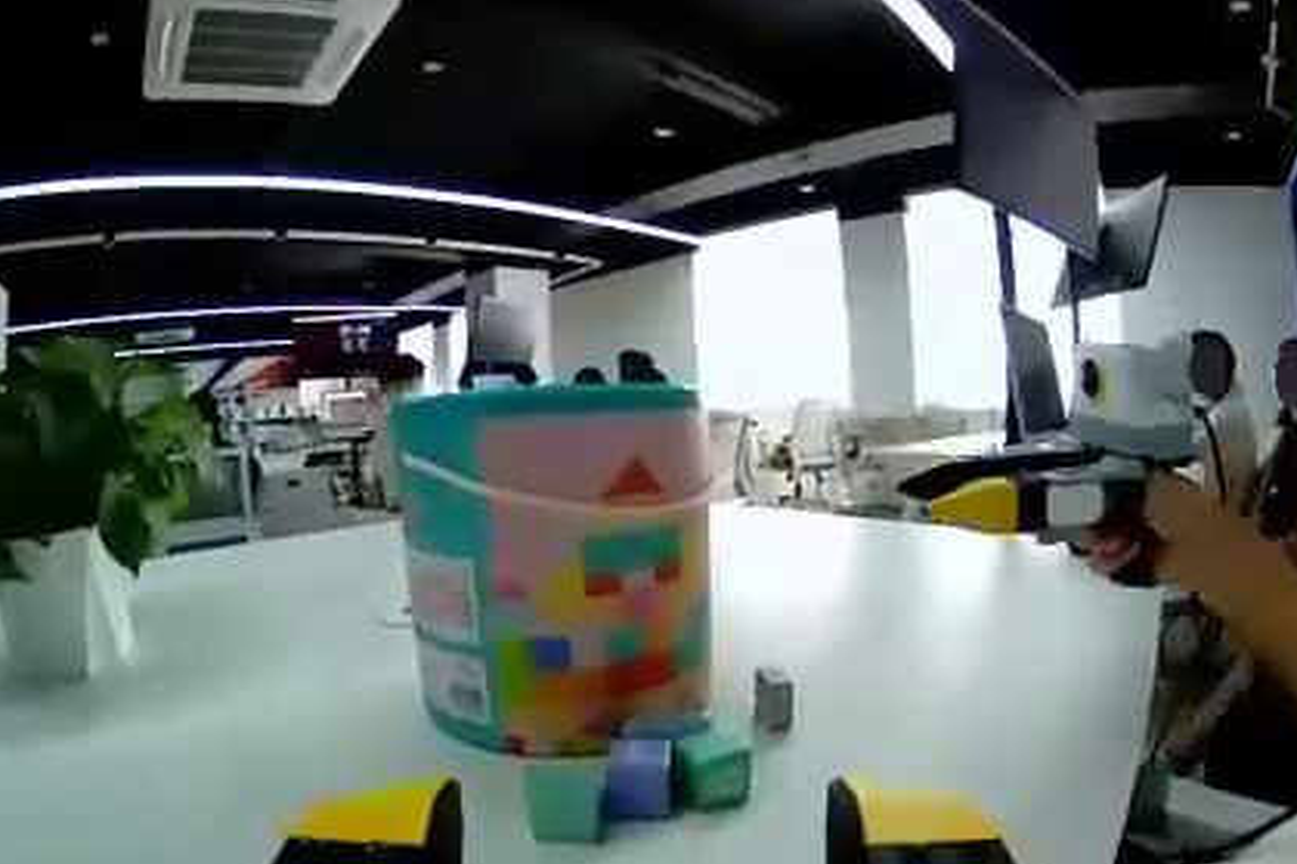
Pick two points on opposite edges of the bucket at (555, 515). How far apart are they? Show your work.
True size ≈ 17.0 cm
Edges: (409, 576), (706, 563)
Size in pixels = sqrt((706 - 409)^2 + (576 - 563)^2) = 297 px
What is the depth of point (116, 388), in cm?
42.1
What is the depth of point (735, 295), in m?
5.529
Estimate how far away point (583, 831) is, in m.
0.267
